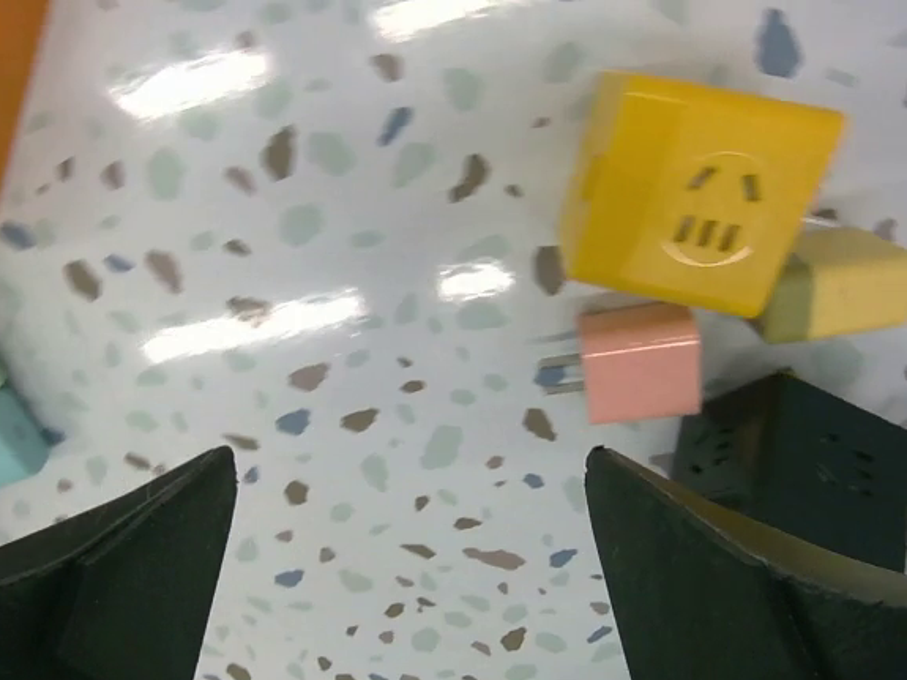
**L/R offset to the pink plug @ (639,358) from the tips?**
84 mm to the right, more or less.

**In the left-right direction, how far is the black cube @ (797,474) from the fingers?**
Roughly 127 mm to the right.

**How far forward is the pink plug @ (639,358), measured from the fingertips along where the gripper points?**
Still 73 mm.

**How far apart sideways are the gripper tips and the yellow socket cube @ (702,188), and in what direction?**
Roughly 81 mm to the right.

**How far forward, along the gripper's axis, is the black cube @ (797,474) from the tips of the jaws?**
Something like 26 mm.

**Could you estimate how far the yellow socket cube @ (702,188) is from the camera?**
I'd say 170 mm.

